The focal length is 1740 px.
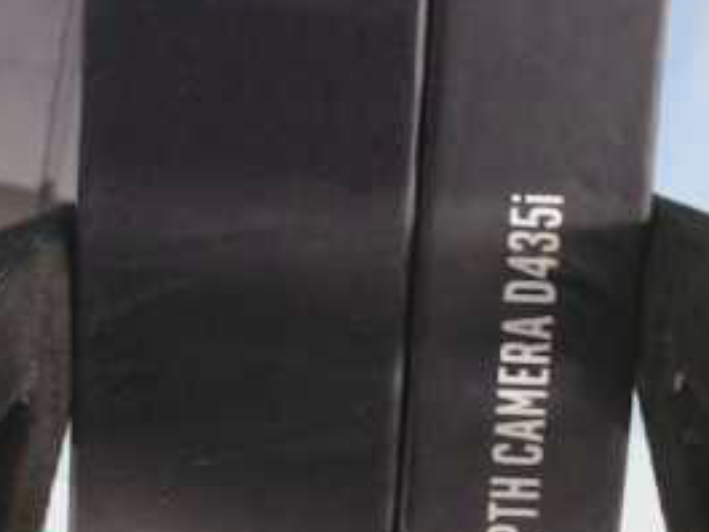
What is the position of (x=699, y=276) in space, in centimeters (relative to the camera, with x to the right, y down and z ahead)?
(2.4, 0.1, 12.4)

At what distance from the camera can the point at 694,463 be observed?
0.13 meters

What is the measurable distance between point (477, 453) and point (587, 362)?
12mm

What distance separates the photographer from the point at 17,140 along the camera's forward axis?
37.7cm

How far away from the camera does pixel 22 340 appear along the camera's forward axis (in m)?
0.13

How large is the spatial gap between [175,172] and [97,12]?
1.4 cm

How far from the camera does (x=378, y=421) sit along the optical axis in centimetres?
14.3

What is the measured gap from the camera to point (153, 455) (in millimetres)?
143

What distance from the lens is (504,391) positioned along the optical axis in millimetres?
144

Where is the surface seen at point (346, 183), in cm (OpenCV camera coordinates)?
(-0.1, -0.7, 13.9)

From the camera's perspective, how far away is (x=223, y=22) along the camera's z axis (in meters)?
0.14

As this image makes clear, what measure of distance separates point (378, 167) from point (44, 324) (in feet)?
0.10

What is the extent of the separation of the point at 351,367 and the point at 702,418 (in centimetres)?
2.9

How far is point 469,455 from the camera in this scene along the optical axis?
0.14 metres

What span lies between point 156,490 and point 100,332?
0.01m

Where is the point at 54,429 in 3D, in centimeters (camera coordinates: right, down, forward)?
(-2.4, 1.3, 14.0)

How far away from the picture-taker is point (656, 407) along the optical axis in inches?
5.43

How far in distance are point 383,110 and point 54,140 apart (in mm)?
248
